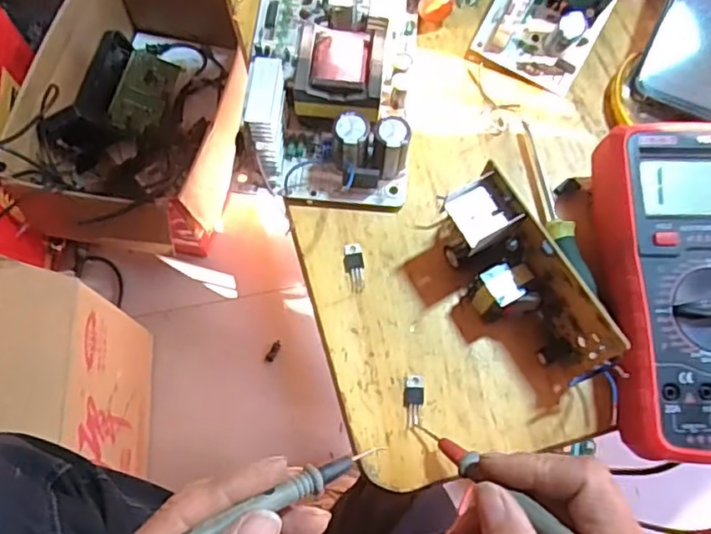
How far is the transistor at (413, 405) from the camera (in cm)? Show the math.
Opposite edges: (413, 374), (413, 428)
Real size ≈ 3.0 cm
Apparent size = 428 − 374 = 54 px
Focal length ≈ 620 px
Depth = focal length × real size ÷ apparent size = 620 × 3.0 ÷ 54 = 34.4 cm
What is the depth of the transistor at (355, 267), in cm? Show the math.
Opposite edges: (351, 243), (358, 291)
Real size ≈ 2.9 cm
Apparent size = √((358 − 351)² + (291 − 243)²) = 49 px
Depth = focal length × real size ÷ apparent size = 620 × 2.9 ÷ 49 = 36.7 cm
